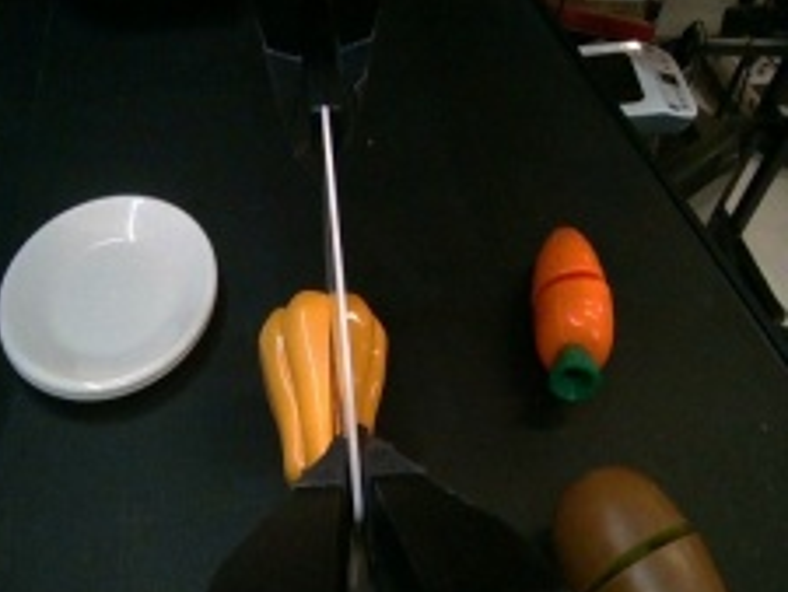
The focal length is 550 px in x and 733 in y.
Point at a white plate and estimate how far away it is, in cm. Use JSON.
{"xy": [106, 296], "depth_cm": 28.5}
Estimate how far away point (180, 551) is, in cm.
22.9
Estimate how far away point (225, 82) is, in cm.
39.1
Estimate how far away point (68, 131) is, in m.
0.354
